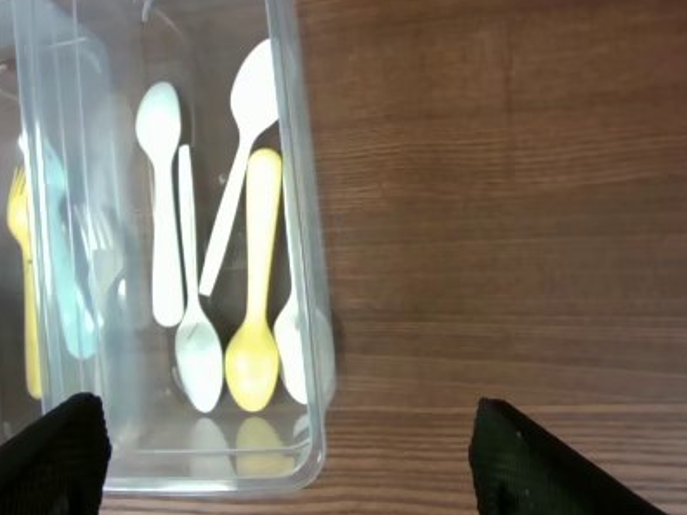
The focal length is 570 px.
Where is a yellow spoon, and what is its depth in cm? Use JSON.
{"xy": [252, 365], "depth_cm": 33.8}
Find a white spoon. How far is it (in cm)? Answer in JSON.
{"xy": [160, 111], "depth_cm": 37.2}
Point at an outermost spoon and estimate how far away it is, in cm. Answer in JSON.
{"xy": [198, 349], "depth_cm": 35.2}
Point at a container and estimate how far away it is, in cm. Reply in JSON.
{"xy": [2, 61], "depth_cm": 41.0}
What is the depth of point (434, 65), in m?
0.34
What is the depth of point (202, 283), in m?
0.36
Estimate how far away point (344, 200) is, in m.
0.35
